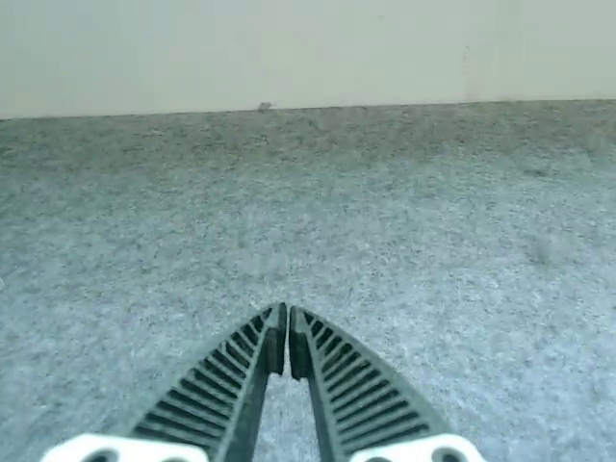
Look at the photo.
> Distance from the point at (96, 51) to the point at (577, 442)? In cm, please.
Approx. 43 centimetres
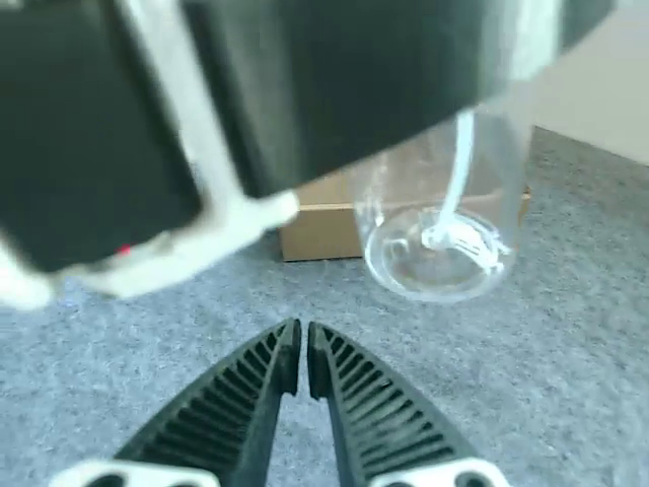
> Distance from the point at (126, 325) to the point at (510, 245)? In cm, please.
Approx. 23 centimetres
